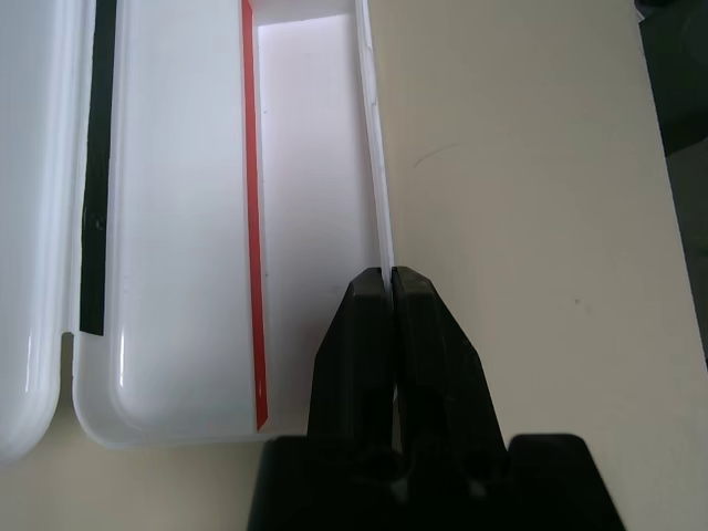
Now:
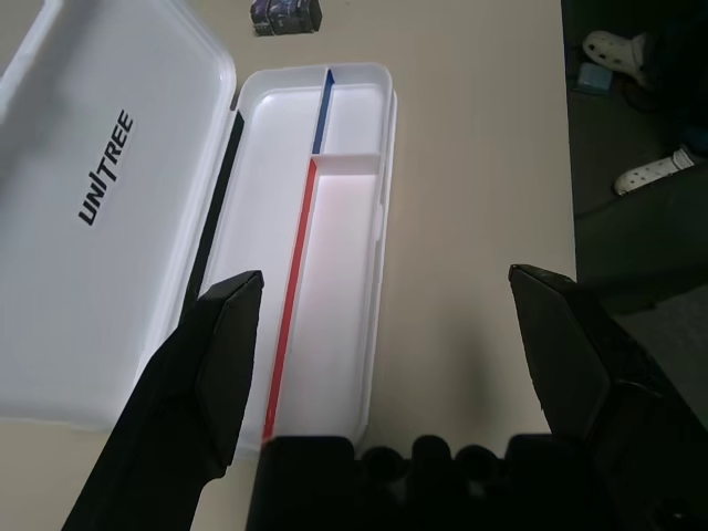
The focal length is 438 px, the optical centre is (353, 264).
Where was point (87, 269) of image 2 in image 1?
out of view
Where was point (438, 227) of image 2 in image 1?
[446, 76]
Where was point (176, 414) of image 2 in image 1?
on the gripper
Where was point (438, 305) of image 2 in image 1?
[467, 186]
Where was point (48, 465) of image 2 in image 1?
out of view
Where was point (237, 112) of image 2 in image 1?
out of view
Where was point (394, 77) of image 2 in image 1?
out of view
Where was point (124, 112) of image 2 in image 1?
out of view
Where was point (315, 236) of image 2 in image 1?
[272, 114]
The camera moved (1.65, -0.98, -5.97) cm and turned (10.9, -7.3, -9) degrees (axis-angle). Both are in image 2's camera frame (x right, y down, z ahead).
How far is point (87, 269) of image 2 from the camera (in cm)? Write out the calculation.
Same point in image 1: out of view, so can't triangulate
Depth: about 16.8 cm
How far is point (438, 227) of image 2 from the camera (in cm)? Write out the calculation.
Same point in image 1: (446, 76)
Lens distortion: small
With the camera's turn undone = (446, 76) rotated by (-10.9, 7.3, 9) degrees = (521, 183)
Shift in x = 521 - 438 = 83 px
Pixels from centre = 521 - 353 = 168 px
Depth = (focal length * move right - pixels from centre * move ahead) / shift = (438 * 1.65 - 168 * (-5.97)) / 83 = (722.7 - (-1002.96)) / 83 = 1725.66 / 83 = 20.8 cm
